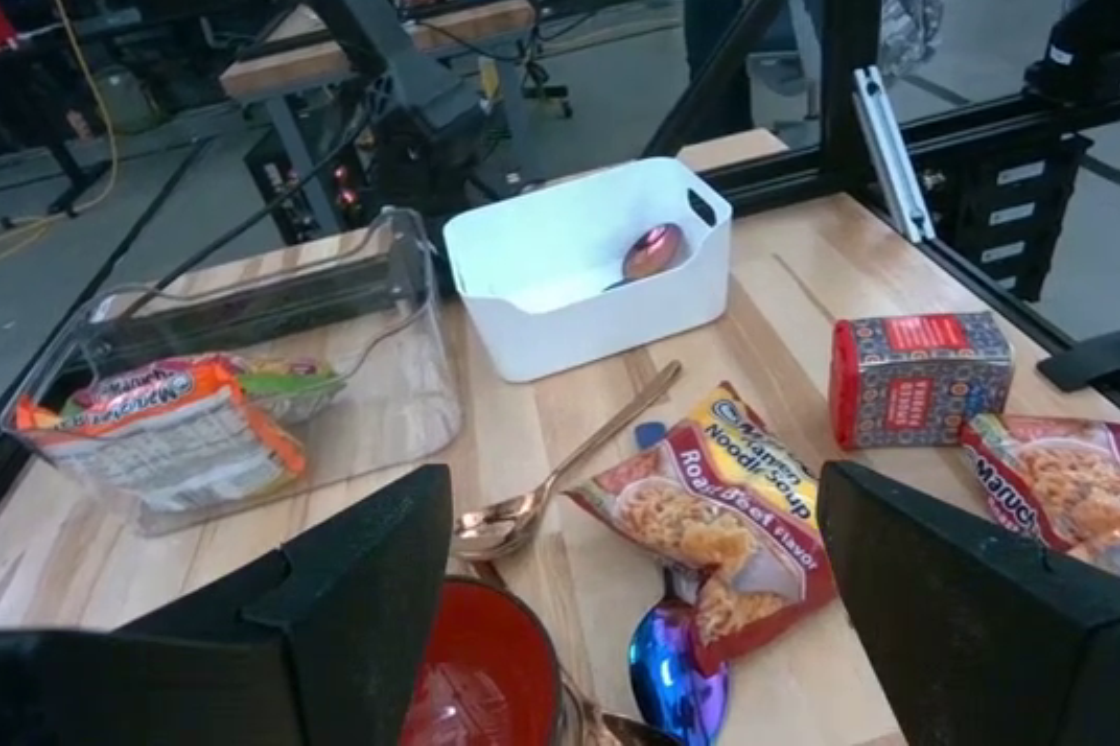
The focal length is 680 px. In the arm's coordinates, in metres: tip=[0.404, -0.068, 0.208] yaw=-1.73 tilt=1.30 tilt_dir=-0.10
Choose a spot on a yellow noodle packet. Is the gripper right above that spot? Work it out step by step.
Yellow noodle packet: pixel (713, 513)
Spot straight below the gripper: below the picture
Offset right in the picture ≈ 0.016 m
Offset up in the picture ≈ 0.136 m
Picture right, in the arm's axes = (cos(yaw), sin(yaw)) = (cos(-1.73), sin(-1.73)) = (-0.159, -0.987)
Picture up, in the arm's axes = (-sin(yaw), cos(yaw)) = (0.987, -0.159)
Move = offset right * picture right + offset up * picture up = 0.016 * (-0.159, -0.987) + 0.136 * (0.987, -0.159) = (0.132, -0.037) m
Target = tip + move = (0.404, -0.068) + (0.132, -0.037) = (0.536, -0.105) m
Distance to move = sqrt(0.132^2 + (-0.037)^2) = 0.137 m
Lined up (within 0.02 m)? 0.137 >= 0.02, so no
